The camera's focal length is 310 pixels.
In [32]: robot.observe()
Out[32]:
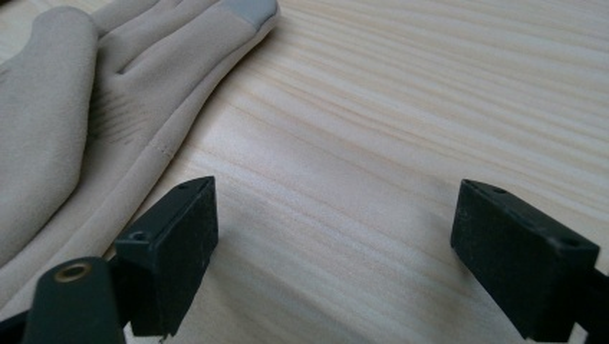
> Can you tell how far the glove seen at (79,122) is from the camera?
~11.1cm
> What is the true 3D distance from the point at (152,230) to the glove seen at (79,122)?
~7.6cm
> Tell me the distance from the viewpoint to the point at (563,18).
~16.0cm
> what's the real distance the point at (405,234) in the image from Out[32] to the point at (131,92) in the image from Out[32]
~11.9cm
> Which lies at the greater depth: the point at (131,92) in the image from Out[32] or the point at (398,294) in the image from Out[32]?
the point at (131,92) in the image from Out[32]
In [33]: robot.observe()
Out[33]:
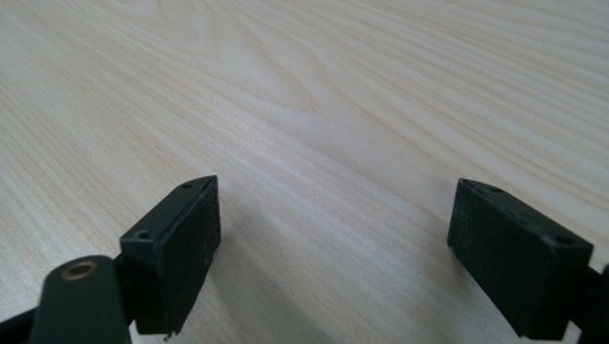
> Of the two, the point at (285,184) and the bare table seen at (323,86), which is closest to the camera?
the point at (285,184)
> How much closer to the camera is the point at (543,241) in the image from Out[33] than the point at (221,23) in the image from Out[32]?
7.8cm
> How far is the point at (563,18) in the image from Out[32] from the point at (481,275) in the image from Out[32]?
~16.2cm
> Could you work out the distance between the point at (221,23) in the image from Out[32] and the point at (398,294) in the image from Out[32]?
~12.9cm
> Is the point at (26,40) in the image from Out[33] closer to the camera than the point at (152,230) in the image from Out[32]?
no
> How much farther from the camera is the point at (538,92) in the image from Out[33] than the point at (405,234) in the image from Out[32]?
3.1cm
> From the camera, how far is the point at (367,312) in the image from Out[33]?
~9.4cm
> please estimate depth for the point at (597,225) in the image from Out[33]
~10.8cm
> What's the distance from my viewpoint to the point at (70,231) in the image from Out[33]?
~10.8cm
